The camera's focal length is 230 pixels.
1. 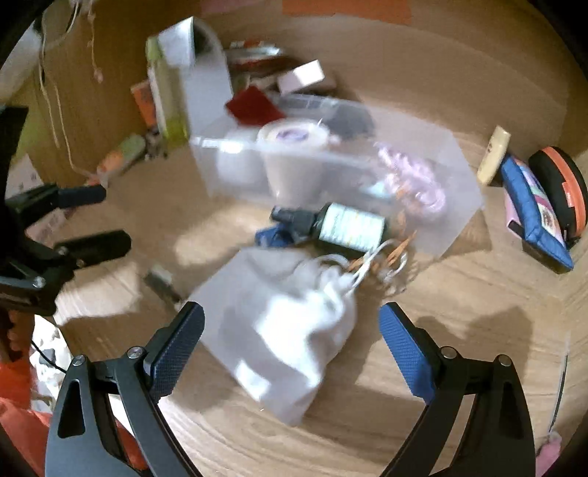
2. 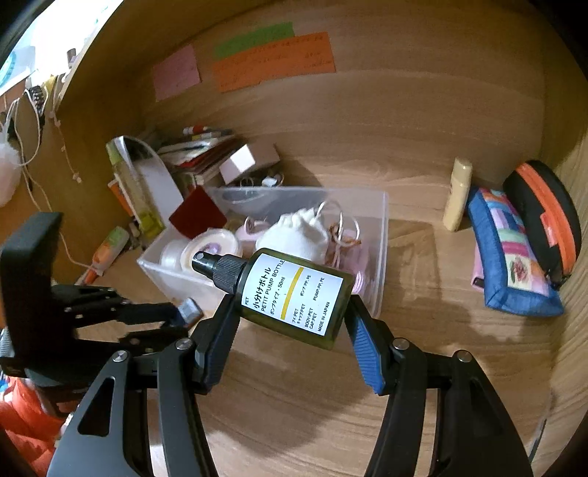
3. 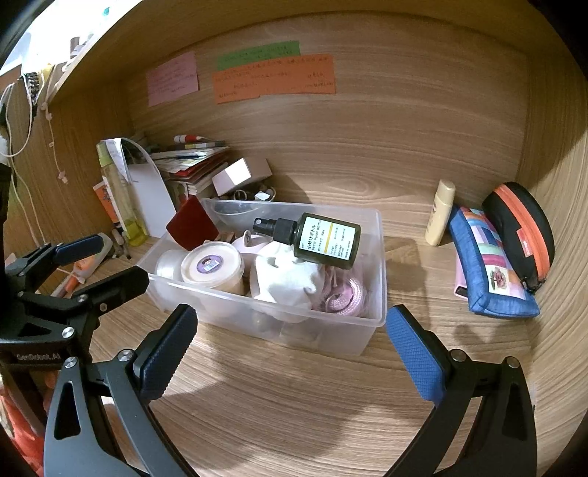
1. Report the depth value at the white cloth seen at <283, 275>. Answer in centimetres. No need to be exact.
19 cm.
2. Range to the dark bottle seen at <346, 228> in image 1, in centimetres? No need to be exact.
Approximately 15 cm.
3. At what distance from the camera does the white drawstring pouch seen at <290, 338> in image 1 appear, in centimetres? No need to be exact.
11 cm from the camera.
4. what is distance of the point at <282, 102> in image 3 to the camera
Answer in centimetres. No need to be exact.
Its depth is about 29 cm.
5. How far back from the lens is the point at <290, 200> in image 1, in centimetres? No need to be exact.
It's 20 cm away.
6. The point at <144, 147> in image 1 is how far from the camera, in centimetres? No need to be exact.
About 31 cm.
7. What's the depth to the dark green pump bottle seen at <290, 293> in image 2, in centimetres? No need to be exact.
Roughly 9 cm.
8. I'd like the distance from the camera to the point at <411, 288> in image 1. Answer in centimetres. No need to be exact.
16 cm or so.
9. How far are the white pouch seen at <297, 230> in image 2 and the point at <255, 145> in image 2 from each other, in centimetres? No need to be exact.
The distance is about 19 cm.
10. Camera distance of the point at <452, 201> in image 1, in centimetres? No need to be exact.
13 cm, roughly.
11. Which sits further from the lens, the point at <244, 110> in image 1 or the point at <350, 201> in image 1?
The farther one is the point at <244, 110> in image 1.
